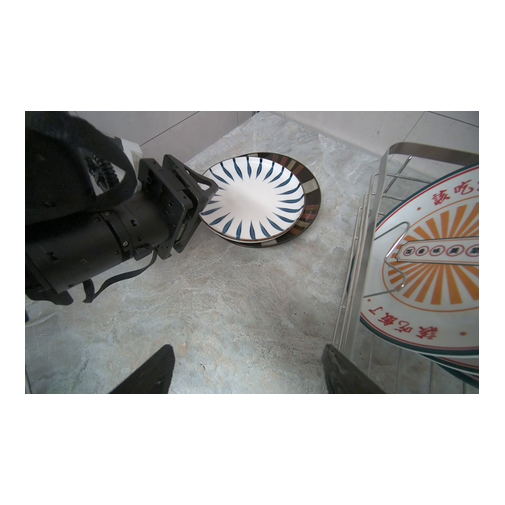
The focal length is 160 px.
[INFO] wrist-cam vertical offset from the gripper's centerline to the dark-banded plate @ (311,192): up by 6.5 cm
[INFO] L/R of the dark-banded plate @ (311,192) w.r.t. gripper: right
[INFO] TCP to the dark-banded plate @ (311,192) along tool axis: 25.6 cm
